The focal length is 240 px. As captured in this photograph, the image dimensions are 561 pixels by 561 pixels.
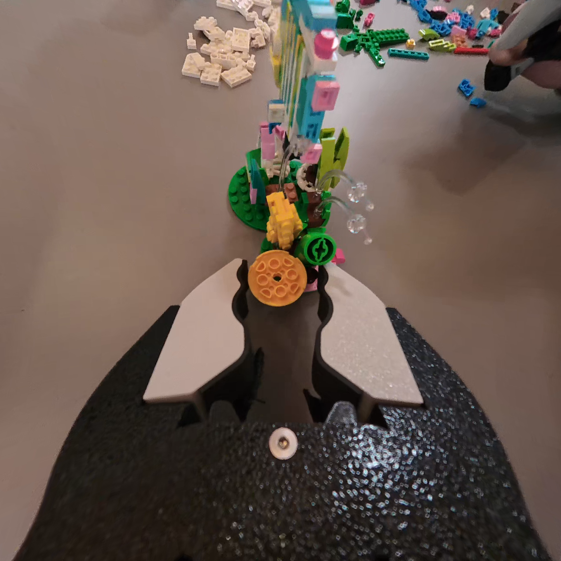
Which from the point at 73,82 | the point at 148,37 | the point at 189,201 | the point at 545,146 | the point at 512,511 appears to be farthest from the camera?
the point at 545,146

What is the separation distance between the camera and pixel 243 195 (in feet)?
0.572

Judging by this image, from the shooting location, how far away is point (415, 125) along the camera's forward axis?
23.1 cm

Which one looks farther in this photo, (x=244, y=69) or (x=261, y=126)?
(x=244, y=69)

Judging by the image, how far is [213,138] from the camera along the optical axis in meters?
0.194

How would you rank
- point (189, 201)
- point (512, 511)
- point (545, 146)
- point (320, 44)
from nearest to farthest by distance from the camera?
point (512, 511) → point (320, 44) → point (189, 201) → point (545, 146)

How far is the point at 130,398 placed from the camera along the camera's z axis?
6.1 cm

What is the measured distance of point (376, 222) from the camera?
187 millimetres

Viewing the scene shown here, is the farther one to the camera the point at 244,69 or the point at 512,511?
the point at 244,69

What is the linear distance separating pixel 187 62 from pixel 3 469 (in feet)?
1.014

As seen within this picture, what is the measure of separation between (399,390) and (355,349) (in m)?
0.016

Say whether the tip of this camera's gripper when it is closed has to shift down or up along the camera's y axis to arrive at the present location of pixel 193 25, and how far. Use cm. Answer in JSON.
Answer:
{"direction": "up", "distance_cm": 24.8}

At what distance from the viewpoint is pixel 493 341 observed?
16.5 cm

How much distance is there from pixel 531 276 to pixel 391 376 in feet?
0.686

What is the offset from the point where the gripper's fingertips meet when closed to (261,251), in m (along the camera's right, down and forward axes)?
(-0.013, -0.010, 0.011)

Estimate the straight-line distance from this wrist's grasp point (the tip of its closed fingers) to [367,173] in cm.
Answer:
12.6

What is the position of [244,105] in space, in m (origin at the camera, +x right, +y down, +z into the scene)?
(-0.033, -0.157, 0.211)

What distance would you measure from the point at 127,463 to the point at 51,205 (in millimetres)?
186

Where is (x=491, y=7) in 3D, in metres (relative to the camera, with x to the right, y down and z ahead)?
(0.298, -0.385, 0.333)

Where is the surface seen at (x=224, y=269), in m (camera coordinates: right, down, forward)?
(-0.027, -0.005, 0.115)

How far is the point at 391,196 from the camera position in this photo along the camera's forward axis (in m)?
0.197

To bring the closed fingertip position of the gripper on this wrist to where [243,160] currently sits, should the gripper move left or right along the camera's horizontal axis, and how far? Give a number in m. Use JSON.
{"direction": "left", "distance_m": 0.031}

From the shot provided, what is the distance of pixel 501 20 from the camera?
0.320 meters

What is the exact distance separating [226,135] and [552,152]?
330 mm

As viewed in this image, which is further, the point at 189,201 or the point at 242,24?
the point at 242,24

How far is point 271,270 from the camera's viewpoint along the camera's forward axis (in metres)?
0.119

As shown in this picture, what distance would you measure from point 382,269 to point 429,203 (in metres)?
0.081
